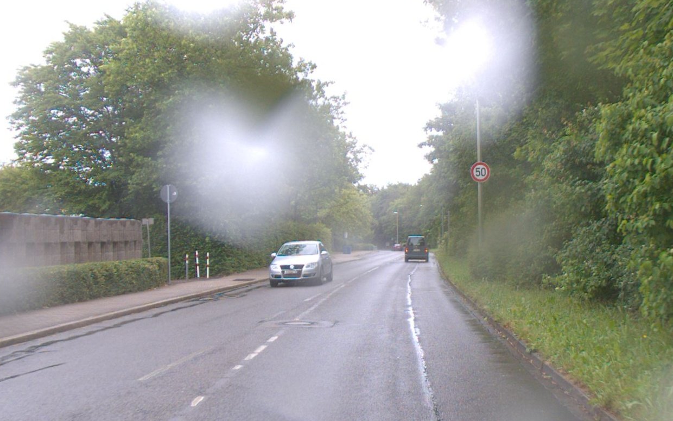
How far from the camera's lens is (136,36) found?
36263mm

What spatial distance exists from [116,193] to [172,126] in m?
6.06

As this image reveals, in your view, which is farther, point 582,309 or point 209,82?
point 209,82

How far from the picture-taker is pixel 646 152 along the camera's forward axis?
864 centimetres

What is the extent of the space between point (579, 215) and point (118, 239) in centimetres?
1669

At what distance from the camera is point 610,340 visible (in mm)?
9767

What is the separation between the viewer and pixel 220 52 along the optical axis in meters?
35.7

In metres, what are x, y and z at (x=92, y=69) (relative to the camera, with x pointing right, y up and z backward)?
(-11.43, 6.29, -42.16)

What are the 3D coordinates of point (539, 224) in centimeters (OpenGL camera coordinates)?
(423, -27, -1801)

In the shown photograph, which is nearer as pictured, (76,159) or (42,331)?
(42,331)

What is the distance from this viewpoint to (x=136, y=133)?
119 ft

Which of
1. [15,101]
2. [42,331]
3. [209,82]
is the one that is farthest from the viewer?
[15,101]

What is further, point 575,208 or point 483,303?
point 483,303

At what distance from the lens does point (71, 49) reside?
41.2 metres

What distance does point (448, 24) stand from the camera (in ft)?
48.5

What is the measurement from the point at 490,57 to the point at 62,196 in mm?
26673

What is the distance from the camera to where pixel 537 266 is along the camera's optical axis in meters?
17.9

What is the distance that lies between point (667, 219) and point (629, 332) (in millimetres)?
2106

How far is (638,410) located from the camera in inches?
266

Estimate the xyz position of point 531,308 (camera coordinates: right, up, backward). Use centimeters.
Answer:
(325, -156, -1439)

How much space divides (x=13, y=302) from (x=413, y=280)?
12.1 metres

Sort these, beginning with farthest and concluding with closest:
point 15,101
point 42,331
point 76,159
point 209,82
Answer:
1. point 15,101
2. point 76,159
3. point 209,82
4. point 42,331

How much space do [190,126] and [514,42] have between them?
72.2ft
